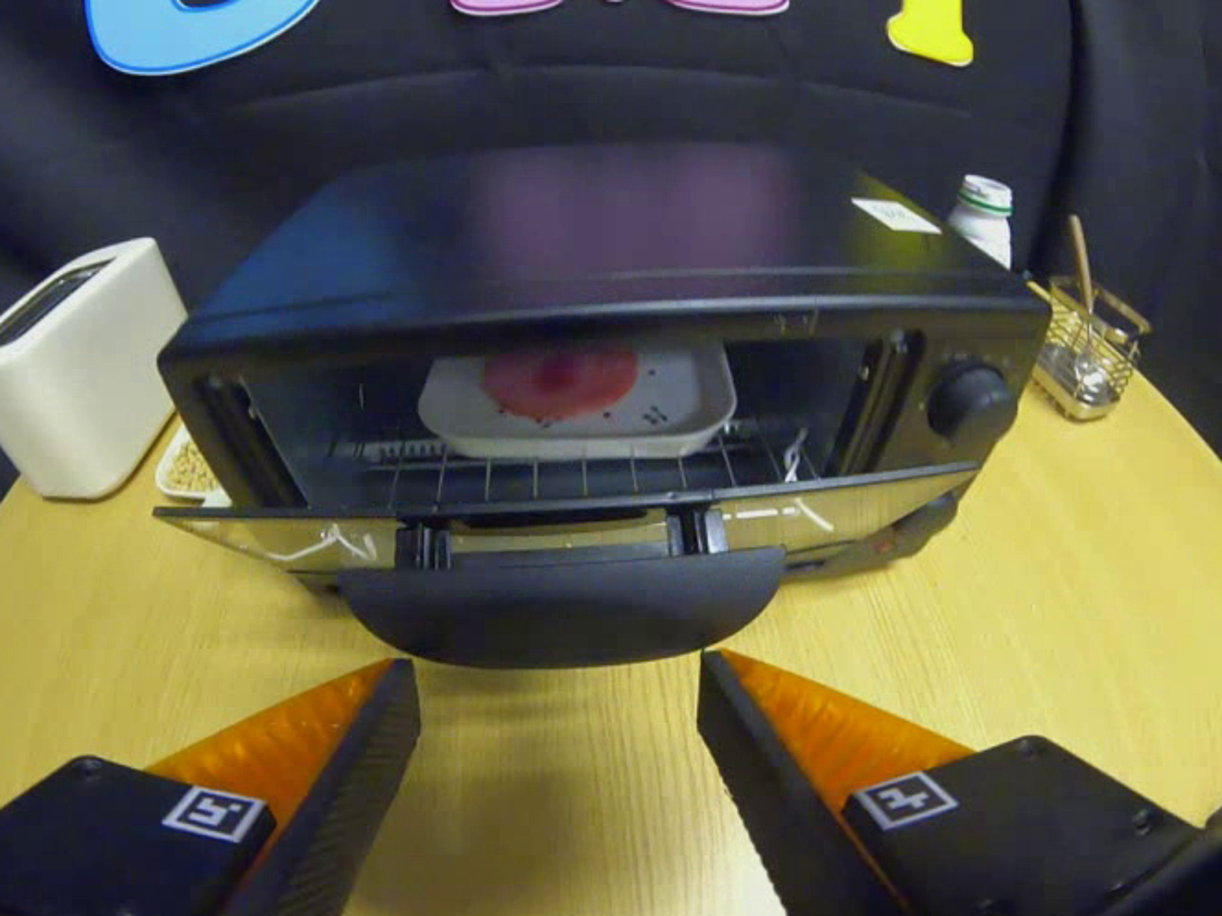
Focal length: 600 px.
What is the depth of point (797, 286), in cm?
17.2
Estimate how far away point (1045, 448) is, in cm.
34.0
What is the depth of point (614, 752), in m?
0.23
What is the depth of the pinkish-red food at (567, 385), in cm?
29.0
